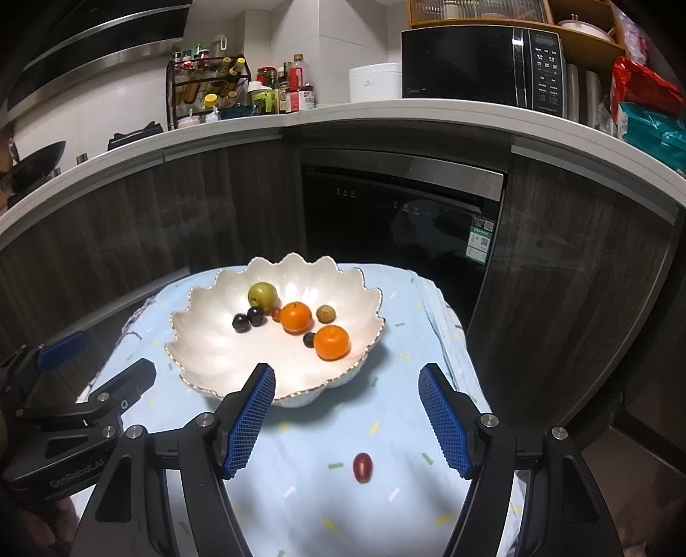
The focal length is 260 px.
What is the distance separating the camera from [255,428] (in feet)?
0.284

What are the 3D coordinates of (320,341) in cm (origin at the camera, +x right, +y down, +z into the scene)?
(-3.3, 5.6, 31.7)

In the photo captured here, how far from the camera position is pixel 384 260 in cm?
64.8

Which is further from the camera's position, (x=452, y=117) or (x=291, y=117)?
(x=291, y=117)

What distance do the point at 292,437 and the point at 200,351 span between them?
0.562 ft

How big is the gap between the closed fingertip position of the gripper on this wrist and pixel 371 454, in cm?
15.4

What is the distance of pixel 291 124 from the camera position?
63.5cm

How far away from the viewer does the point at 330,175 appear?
658mm

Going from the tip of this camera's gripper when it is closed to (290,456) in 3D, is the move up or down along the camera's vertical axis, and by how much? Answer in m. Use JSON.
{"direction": "down", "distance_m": 0.124}

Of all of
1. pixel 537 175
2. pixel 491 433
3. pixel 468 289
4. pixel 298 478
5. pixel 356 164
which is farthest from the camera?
pixel 356 164

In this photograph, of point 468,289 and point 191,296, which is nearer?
point 191,296

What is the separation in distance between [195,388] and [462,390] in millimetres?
292

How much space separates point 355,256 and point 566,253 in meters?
0.531

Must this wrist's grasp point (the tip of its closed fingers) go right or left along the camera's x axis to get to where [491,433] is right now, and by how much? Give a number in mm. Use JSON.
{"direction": "right", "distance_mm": 44}

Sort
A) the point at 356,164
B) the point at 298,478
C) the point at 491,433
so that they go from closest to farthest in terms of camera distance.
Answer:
the point at 491,433
the point at 298,478
the point at 356,164

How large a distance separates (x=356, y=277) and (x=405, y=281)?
121 millimetres

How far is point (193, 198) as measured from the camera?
0.587 m

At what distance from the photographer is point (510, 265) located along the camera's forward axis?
0.403 meters

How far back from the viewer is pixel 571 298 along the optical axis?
32.6cm

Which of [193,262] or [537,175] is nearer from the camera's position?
[537,175]

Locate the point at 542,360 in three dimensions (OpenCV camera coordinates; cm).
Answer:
(38.5, 12.9, 40.6)

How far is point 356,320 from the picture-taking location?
357 millimetres

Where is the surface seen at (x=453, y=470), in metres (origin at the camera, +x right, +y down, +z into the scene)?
(0.102, 0.168, 0.197)

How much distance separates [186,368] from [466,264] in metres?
0.494

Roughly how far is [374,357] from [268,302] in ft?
0.584

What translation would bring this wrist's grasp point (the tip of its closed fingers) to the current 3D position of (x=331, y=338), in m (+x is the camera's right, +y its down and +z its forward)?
(-0.020, 0.015, 0.183)

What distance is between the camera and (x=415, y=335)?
363 mm
